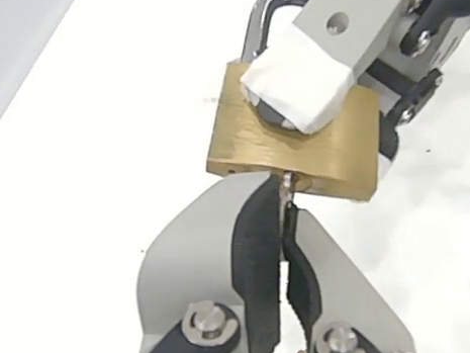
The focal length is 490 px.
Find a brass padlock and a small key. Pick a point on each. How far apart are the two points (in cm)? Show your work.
Brass padlock: at (293, 145), depth ≈ 12.5 cm
Small key: at (283, 192), depth ≈ 12.8 cm
Gap across the image ≈ 1.2 cm
Depth gap = 12.8 − 12.5 = 0.3 cm
Straight-line distance = √(gap across the image² + depth gap²) = √(1.2² + 0.3²) = 1.2 cm
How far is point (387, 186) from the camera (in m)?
0.354
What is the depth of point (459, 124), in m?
0.366
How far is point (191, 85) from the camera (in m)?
0.435
